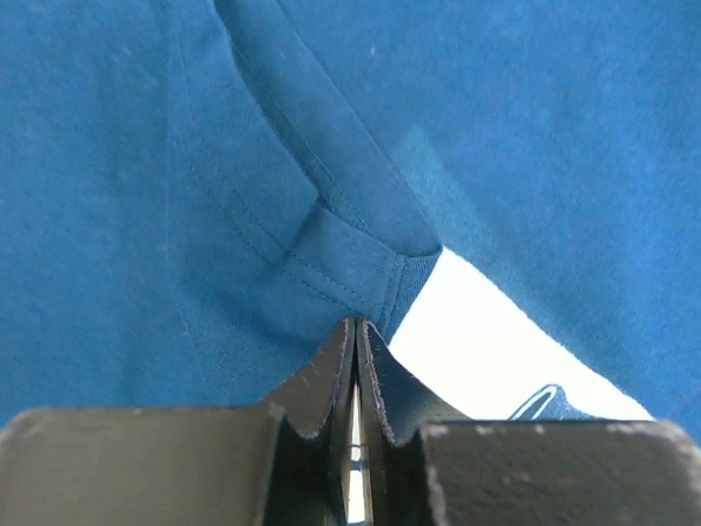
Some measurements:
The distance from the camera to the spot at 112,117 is 147 millimeters.
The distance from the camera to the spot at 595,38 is 138 millimeters.
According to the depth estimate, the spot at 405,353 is 156 millimeters from the camera.
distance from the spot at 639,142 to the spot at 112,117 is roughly 165 millimeters
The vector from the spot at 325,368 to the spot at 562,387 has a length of 98 millimeters.
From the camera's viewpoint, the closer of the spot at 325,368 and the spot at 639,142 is the spot at 325,368.
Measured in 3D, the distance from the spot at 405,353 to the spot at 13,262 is 134 millimeters.
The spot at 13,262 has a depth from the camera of 154 millimeters.
